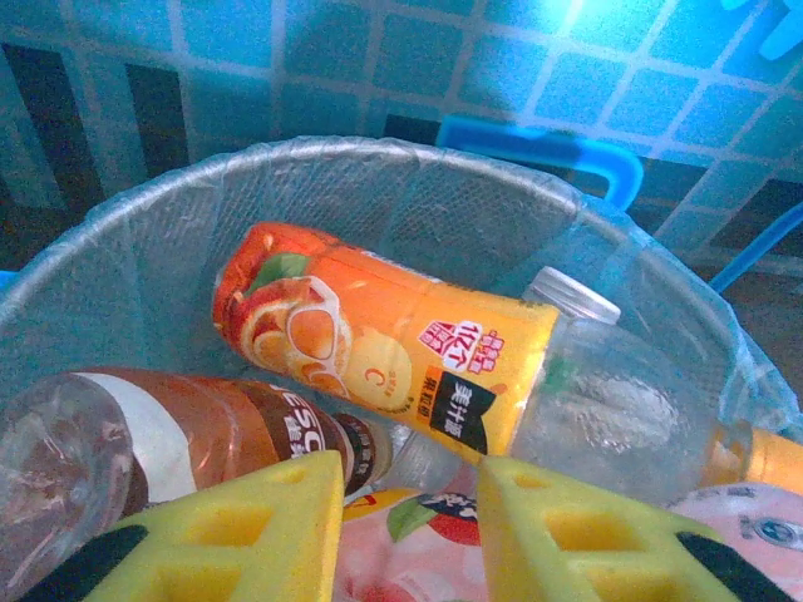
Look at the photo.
Measured left/right from the fingertips, the bin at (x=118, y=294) sits 101 millimeters to the left.
Moving straight along its axis, the tool tip reaches the level of the bin after 82 millimeters.
